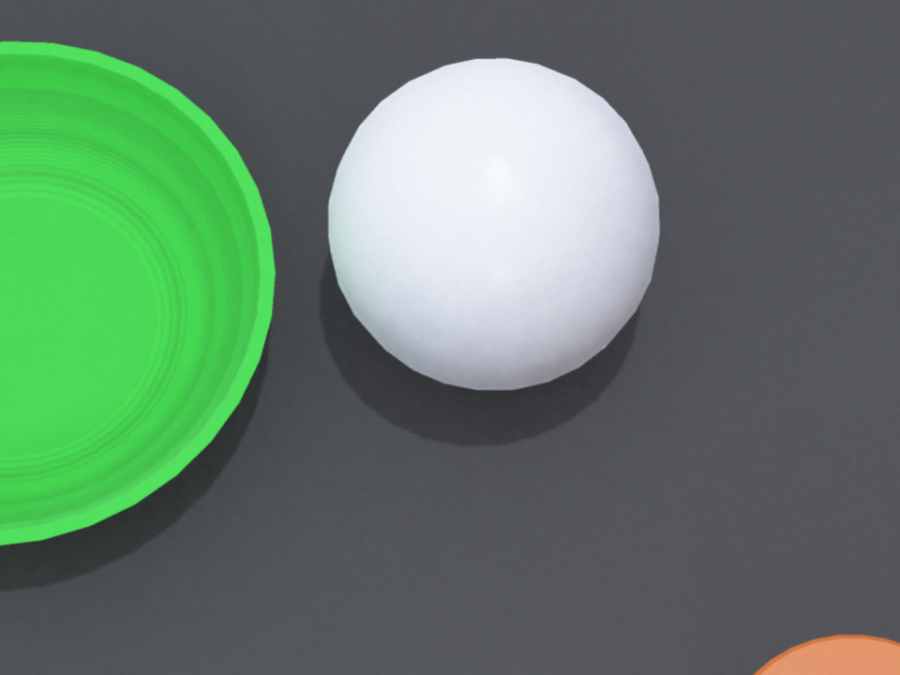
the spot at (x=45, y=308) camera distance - 0.597 meters
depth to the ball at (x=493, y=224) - 0.536 meters
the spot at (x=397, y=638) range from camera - 0.571 meters
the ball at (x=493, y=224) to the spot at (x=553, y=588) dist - 0.084 meters
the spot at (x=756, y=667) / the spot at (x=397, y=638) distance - 0.074 meters
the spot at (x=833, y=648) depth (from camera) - 0.516 meters
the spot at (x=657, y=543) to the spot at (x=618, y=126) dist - 0.088 meters
